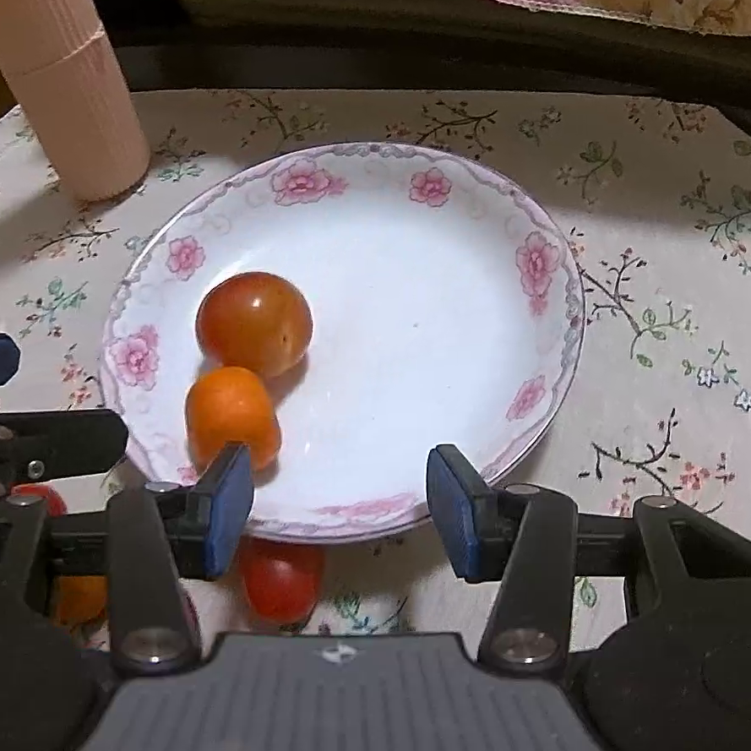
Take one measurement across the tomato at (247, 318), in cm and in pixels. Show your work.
Physical size ≈ 4.1 cm
Edge pixels: (201, 304), (310, 339)
Size in pixels = √((310 - 201)² + (339 - 304)²) = 114 px
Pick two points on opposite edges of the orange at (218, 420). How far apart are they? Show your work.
Physical size ≈ 2.8 cm
Edge pixels: (186, 426), (273, 412)
Size in pixels = √((273 - 186)² + (426 - 412)²) = 88 px
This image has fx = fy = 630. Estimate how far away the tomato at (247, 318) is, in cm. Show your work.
Distance = focal length · physical size / size in pixels = 630 · 4.1 / 114 = 22.7 cm
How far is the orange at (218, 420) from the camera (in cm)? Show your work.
Distance = focal length · physical size / size in pixels = 630 · 2.8 / 88 = 20.0 cm
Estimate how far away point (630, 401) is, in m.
0.214
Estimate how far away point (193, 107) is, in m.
0.364
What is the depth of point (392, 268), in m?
0.264
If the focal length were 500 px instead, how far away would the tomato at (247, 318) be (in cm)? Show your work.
Distance = focal length · physical size / size in pixels = 500 · 4.1 / 114 = 18.0 cm
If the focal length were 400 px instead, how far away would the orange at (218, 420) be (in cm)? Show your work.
Distance = focal length · physical size / size in pixels = 400 · 2.8 / 88 = 12.7 cm
